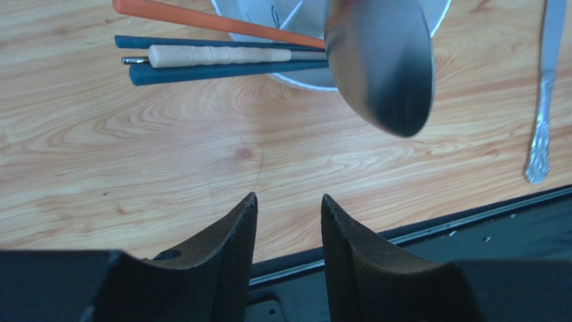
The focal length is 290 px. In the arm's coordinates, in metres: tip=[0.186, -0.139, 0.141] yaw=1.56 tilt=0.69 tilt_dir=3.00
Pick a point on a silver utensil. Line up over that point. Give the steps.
Silver utensil: at (555, 14)
Spot straight below the gripper: (274, 157)
Gap right in the picture ≈ 0.270 m
Gap up in the picture ≈ 0.138 m
Picture right, in the arm's axes = (cos(yaw), sin(yaw)) = (cos(1.56), sin(1.56)) = (0.011, 1.000)
Picture up, in the arm's axes = (-sin(yaw), cos(yaw)) = (-1.000, 0.011)
Move = gap right * picture right + gap up * picture up = 0.270 * (0.011, 1.000) + 0.138 * (-1.000, 0.011) = (-0.135, 0.272) m
Goal = tip + move = (0.186, -0.139) + (-0.135, 0.272) = (0.051, 0.133) m
Length of the move = sqrt((-0.135)^2 + 0.272^2) = 0.304 m
Already lined up (within 0.02 m)? 0.304 >= 0.02, so no
